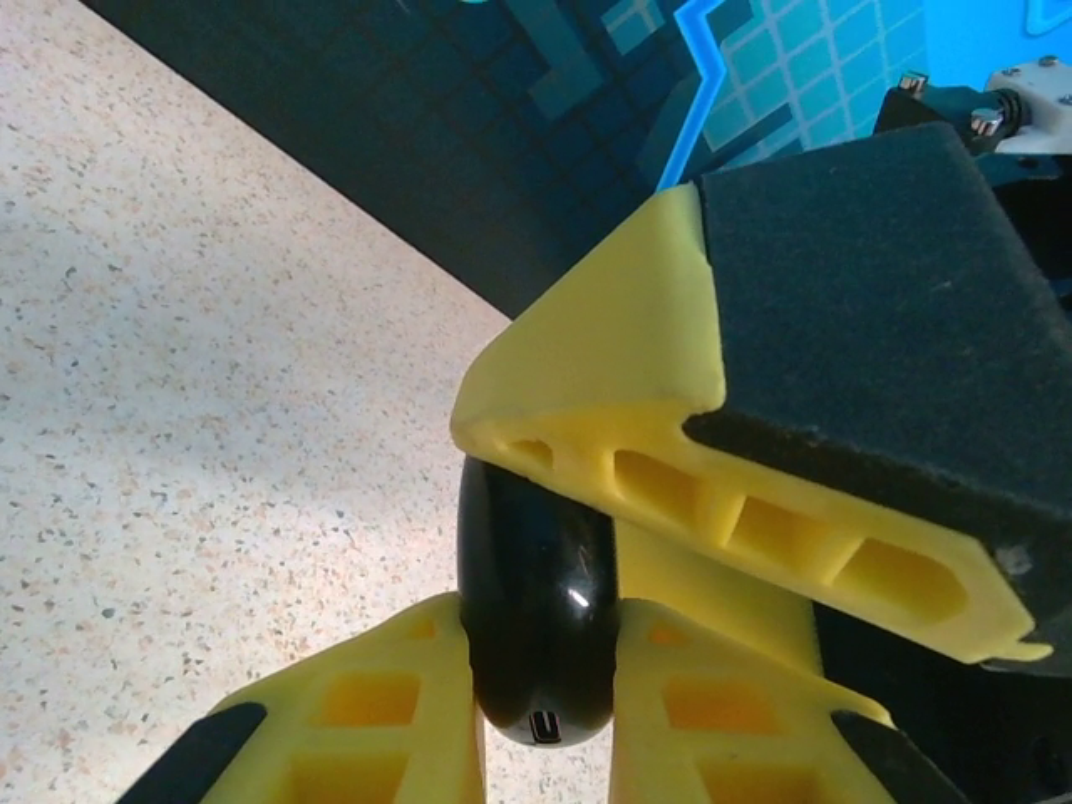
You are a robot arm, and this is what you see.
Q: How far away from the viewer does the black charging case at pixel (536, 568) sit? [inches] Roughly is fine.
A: 3 inches from the camera.
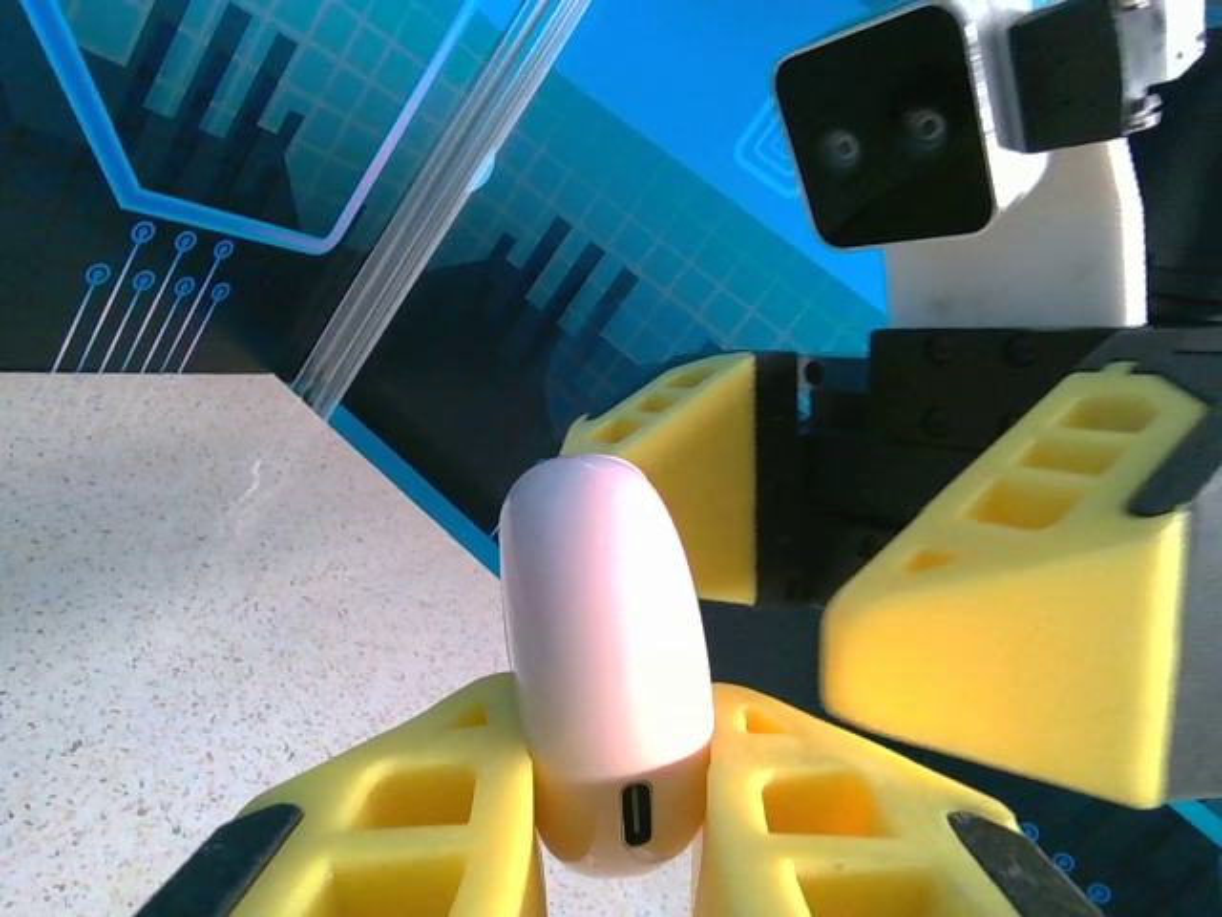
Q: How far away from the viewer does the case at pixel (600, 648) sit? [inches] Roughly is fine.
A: 3 inches from the camera.
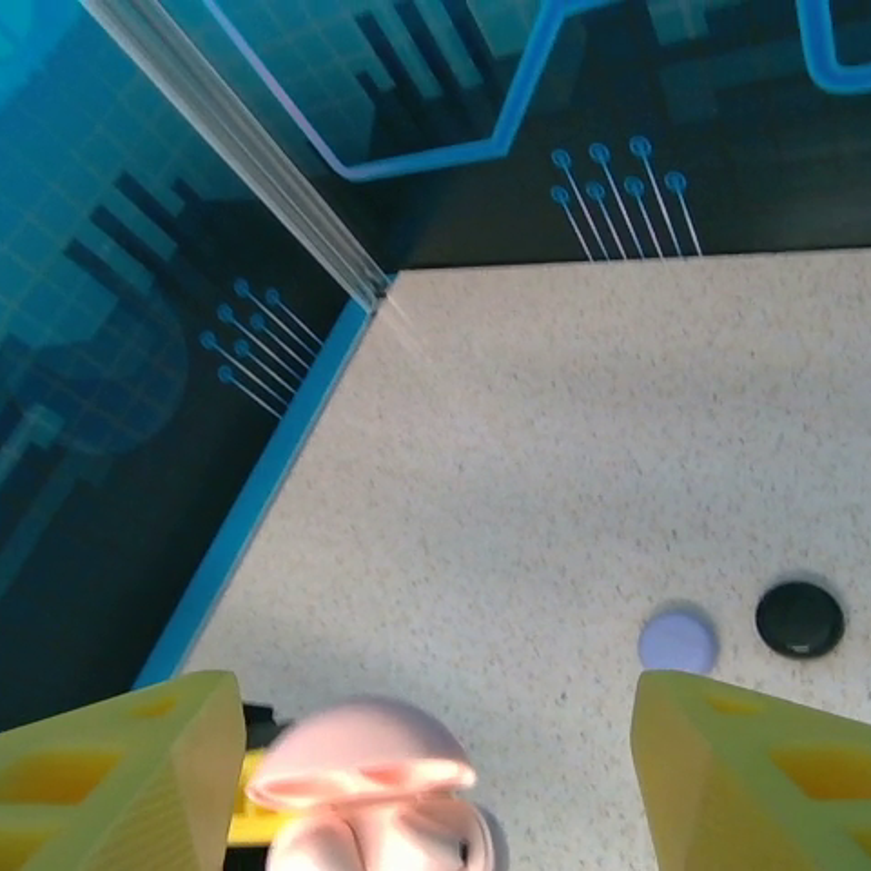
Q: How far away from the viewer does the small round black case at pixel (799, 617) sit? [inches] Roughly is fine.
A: 17 inches from the camera.
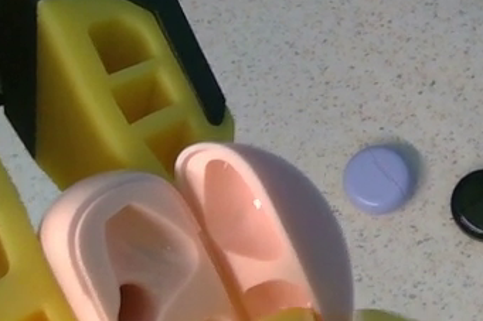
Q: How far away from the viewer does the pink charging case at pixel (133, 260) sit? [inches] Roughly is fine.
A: 3 inches from the camera.
